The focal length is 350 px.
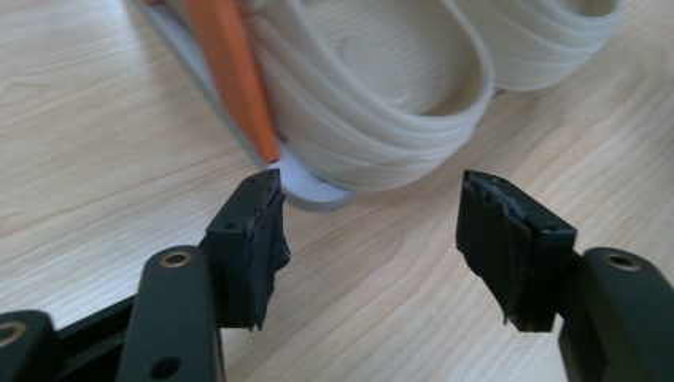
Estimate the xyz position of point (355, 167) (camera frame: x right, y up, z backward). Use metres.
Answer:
(0.007, 0.009, -0.139)

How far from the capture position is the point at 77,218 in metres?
0.137

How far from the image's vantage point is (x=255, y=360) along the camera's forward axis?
132 mm

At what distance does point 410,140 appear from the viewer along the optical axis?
124 millimetres

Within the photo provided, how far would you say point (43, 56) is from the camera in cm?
16.2

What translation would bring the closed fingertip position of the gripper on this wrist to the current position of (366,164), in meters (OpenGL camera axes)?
(0.002, 0.012, -0.024)

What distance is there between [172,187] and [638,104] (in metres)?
0.334

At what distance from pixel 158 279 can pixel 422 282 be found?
12.5cm

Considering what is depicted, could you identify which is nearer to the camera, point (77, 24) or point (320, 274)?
point (320, 274)

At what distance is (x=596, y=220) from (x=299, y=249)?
0.591ft

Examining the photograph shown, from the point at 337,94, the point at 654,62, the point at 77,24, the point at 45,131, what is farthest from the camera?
the point at 654,62

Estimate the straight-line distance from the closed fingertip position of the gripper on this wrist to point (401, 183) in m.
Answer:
0.041

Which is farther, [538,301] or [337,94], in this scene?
[337,94]

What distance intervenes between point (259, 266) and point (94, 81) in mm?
146

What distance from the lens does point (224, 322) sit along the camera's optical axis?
0.254 ft

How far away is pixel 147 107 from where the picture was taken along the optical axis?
16.4 cm

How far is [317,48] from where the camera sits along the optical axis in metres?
0.118

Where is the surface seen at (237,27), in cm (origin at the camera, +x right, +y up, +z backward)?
(-3.5, 5.7, -12.1)

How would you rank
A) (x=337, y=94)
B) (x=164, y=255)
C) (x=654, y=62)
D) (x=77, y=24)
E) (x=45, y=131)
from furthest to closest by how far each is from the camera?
(x=654, y=62) > (x=77, y=24) > (x=45, y=131) > (x=337, y=94) > (x=164, y=255)

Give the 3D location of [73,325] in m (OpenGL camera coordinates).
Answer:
(-0.047, -0.024, -0.062)

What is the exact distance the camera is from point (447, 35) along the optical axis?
14.8cm

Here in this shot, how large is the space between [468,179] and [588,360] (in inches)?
2.00

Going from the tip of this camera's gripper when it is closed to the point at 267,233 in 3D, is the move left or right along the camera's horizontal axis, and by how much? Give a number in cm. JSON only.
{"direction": "left", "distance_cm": 2.7}

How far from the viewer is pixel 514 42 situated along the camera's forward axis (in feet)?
0.597

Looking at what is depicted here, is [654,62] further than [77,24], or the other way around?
[654,62]

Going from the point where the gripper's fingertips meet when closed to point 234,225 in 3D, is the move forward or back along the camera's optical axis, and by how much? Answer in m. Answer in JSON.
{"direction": "back", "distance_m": 0.038}

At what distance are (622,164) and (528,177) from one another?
8.4 centimetres
